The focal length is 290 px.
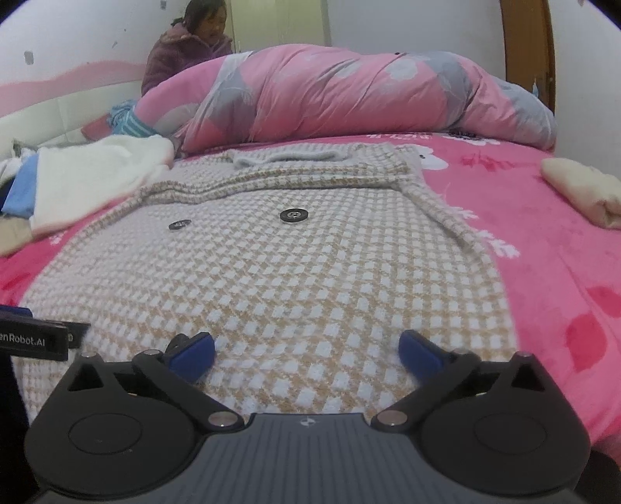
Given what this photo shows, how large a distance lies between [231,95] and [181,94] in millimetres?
161

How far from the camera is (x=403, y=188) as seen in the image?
0.310 metres

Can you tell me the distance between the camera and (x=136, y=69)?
1.165 meters

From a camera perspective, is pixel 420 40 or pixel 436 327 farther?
pixel 420 40

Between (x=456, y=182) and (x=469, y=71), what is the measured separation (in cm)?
57.4

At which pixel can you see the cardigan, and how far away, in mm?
(272, 271), 192 mm

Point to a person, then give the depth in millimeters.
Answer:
[186,50], 834 millimeters

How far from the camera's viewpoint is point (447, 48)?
174.1 centimetres

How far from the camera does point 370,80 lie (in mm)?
603

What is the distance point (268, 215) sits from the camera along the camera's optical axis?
268 millimetres

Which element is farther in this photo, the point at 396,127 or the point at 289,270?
the point at 396,127

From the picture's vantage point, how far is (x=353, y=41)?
188.2 cm

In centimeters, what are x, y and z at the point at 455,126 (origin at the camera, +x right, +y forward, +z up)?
(43.5, 70.6, 40.9)

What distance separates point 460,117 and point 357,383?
0.854 metres

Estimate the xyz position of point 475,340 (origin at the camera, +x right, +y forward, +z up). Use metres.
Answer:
(0.085, 0.127, -0.038)

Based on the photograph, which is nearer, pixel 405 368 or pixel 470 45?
pixel 405 368

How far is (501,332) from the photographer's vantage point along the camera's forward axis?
0.125 meters

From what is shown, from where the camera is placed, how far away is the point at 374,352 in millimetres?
134

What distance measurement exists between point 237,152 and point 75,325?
42.8cm
